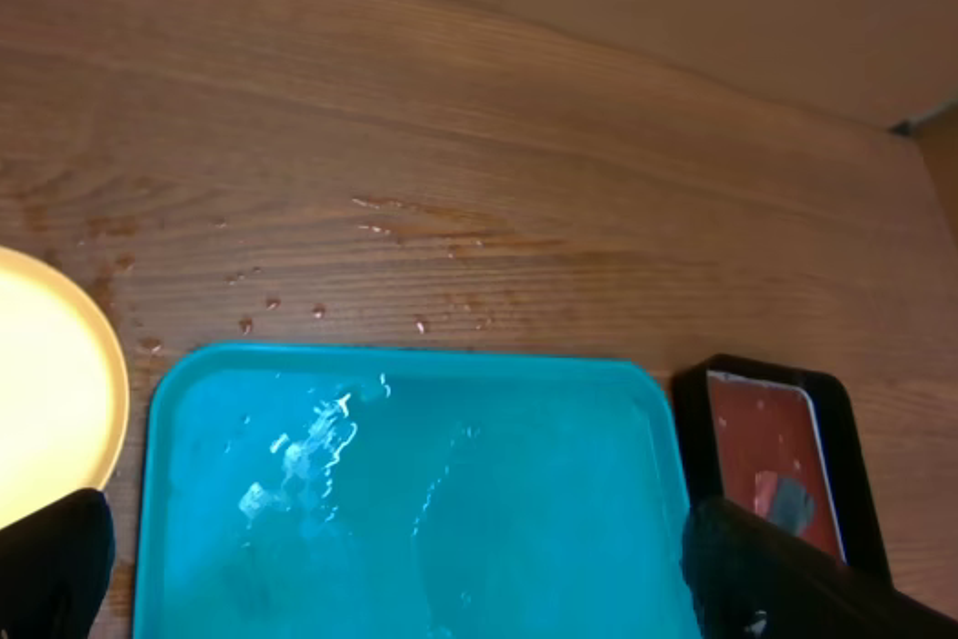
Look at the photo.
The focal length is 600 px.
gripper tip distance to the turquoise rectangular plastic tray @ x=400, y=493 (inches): 13
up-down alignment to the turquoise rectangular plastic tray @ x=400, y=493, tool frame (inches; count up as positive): -9
